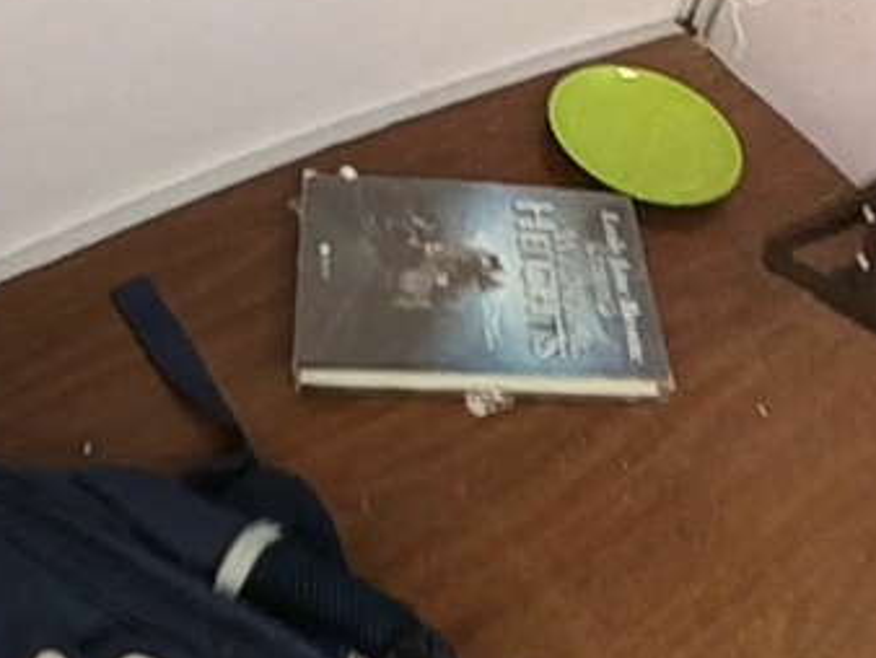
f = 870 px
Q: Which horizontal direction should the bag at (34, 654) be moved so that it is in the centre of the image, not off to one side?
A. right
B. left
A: A
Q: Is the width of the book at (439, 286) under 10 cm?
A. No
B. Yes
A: A
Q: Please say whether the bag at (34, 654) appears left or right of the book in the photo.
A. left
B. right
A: A
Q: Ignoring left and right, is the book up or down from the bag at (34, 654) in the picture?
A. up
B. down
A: A
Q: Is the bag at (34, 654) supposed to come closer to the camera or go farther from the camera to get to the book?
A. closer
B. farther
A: B
